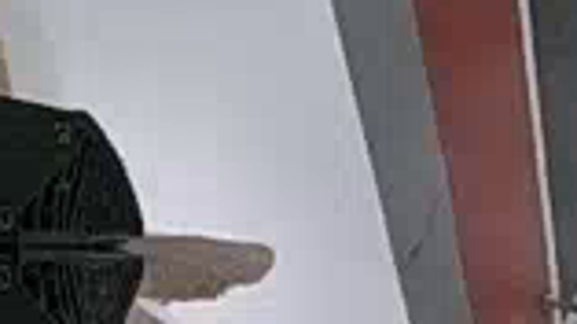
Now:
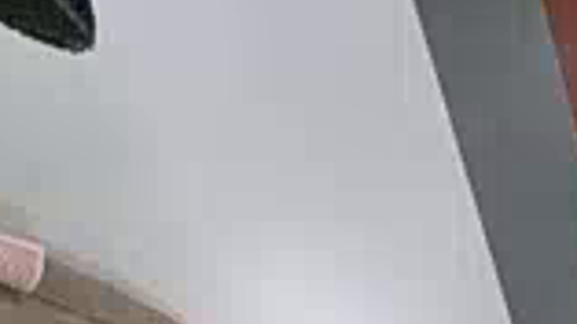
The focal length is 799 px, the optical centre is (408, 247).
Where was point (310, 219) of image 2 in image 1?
[233, 138]
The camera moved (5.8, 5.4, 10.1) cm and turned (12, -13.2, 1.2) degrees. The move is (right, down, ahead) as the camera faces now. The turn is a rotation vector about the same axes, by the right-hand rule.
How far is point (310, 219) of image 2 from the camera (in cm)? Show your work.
Match in image 1: (233, 138)
Lens distortion: small
With the camera's turn undone = (233, 138) rotated by (-12, 13.2, -1.2) degrees = (420, 309)
Parallax in x = 420 − 310 = 110 px
Pixels from centre = 420 − 408 = 12 px
Depth = (focal length × move right − pixels from centre × move ahead) / parallax = (799 × 5.8 − 12 × 10.1) / 110 = (4634.2 − 121.2) / 110 = 4513 / 110 = 41.0 cm
